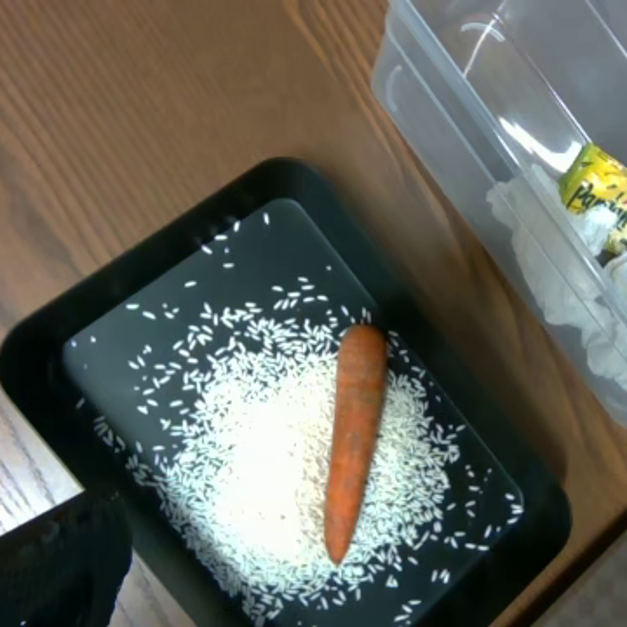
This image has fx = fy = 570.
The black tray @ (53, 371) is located 11 in from the end effector's fingertips.
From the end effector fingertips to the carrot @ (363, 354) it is 9 in.
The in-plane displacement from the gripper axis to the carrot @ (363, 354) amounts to 1 in left and 3 in down.
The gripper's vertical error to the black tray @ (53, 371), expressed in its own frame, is 3 in down.
